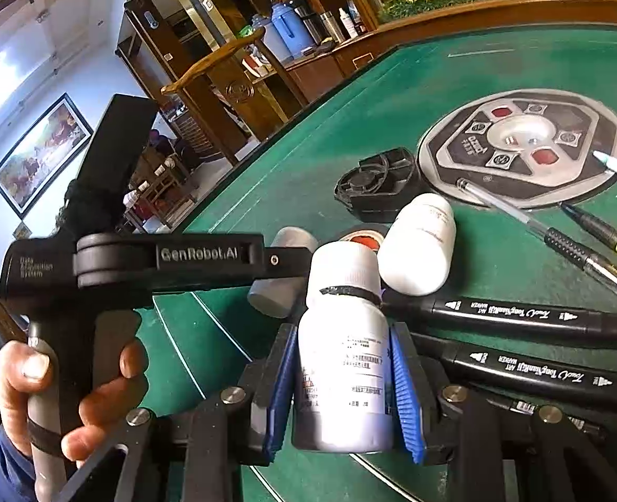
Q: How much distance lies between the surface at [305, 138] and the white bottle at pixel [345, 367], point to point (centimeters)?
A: 40.8
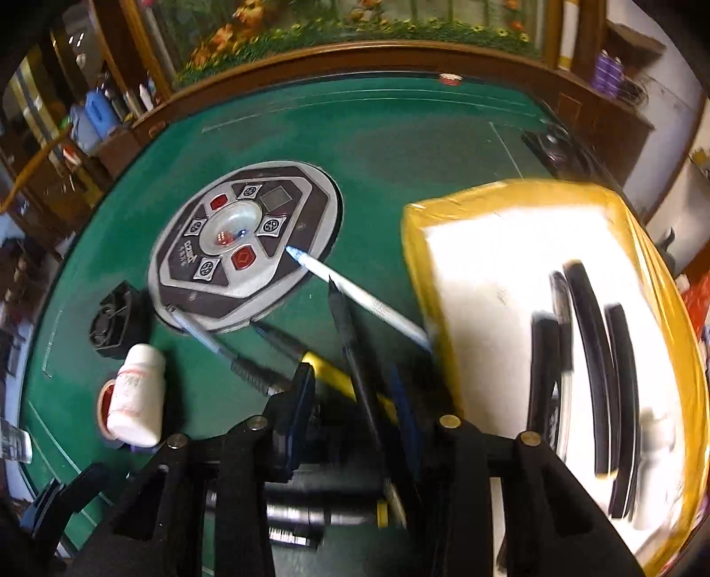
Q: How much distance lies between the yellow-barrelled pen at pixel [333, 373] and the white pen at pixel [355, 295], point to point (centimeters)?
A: 4.7
